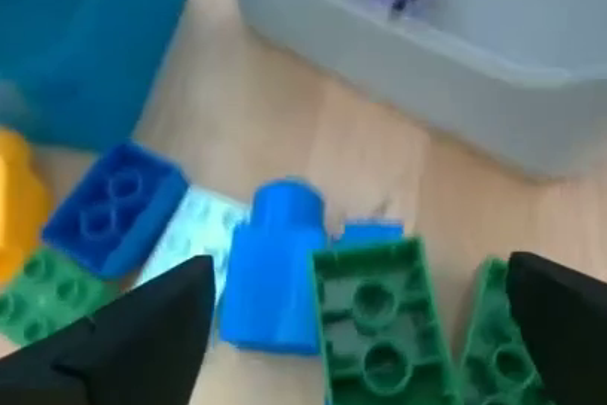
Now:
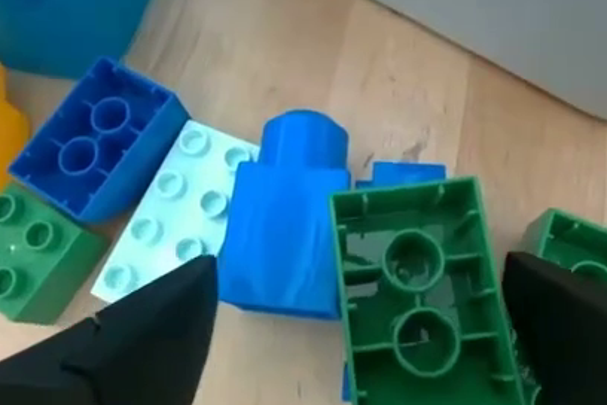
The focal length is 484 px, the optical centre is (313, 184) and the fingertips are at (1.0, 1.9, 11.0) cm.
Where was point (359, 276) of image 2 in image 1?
[334, 316]
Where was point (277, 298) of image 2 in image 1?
[268, 337]
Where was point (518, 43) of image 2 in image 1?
[461, 119]
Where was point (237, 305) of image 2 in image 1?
[234, 344]
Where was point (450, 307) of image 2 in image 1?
[404, 339]
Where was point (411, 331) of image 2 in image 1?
[374, 359]
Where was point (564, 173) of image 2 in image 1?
[503, 224]
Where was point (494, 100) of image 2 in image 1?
[446, 164]
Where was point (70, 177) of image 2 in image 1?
[91, 239]
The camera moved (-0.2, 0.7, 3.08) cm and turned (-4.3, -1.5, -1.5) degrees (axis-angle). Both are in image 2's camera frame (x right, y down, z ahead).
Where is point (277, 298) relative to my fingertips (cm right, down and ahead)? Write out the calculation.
Match in image 1: (268, 337)
Lens distortion: small
With the camera's turn undone = (268, 337) rotated by (4.3, 1.5, 1.5) degrees = (278, 297)
Disparity in x = 278 - 277 = 1 px, too small to triangulate
Estimated depth ≈ 11.8 cm
Right of the camera = (x - centre x) · depth / focal length = (277 - 313) · 11.8 / 484 = -0.9 cm
Down from the camera = (y - centre y) · depth / focal length = (298 - 184) · 11.8 / 484 = 2.8 cm
Offset = (right, down, depth) - fingertips = (-0.9, 2.8, 11.8) - (1.0, 1.9, 11.0) = (-1.9, 0.9, 0.8) cm
Between the fingers? maybe
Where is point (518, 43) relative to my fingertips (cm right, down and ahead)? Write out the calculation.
Match in image 1: (461, 119)
Lens distortion: small
With the camera's turn undone = (461, 119) rotated by (4.3, 1.5, 1.5) degrees = (479, 85)
Disparity in y = 85 - 43 = 42 px
Pixels from centre = 85 - 184 = -99 px
Depth = (focal length · move down - pixels from centre · move ahead) / disparity = (484 · 0.7 - (-99) · 3.08) / 42 = (338.8 - (-304.92)) / 42 = 643.72 / 42 = 15.3 cm
Right of the camera = (x - centre x) · depth / focal length = (518 - 313) · 15.3 / 484 = 6.5 cm
Down from the camera = (y - centre y) · depth / focal length = (43 - 184) · 15.3 / 484 = -4.5 cm
Offset = (right, down, depth) - fingertips = (6.5, -4.5, 15.3) - (1.0, 1.9, 11.0) = (5.5, -6.4, 4.3) cm
Between the fingers? no
